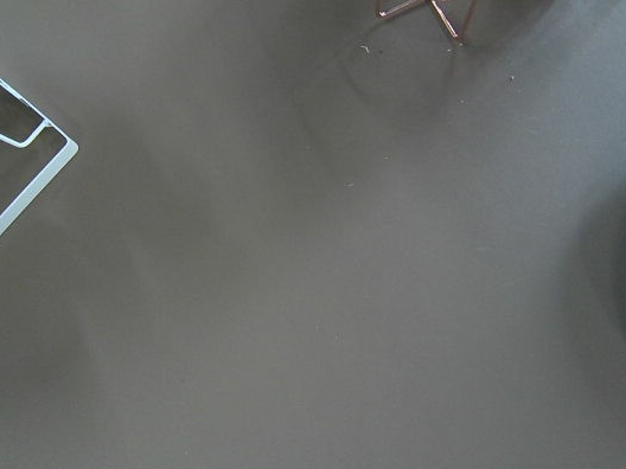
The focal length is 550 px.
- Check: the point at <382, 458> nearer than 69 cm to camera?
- Yes
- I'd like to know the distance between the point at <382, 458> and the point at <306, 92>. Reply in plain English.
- Best guess: 26.2 cm.
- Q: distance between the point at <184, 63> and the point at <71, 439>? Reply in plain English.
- Looks like 28.3 cm.
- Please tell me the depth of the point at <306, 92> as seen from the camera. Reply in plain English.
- Close to 41.1 cm.
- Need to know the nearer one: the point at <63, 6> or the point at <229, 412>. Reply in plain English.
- It looks like the point at <229, 412> is nearer.
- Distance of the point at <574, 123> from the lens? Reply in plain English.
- 39.4 cm.
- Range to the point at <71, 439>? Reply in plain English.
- 36.9 cm.
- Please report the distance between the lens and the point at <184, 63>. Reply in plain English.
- Somewhere near 42.1 cm.
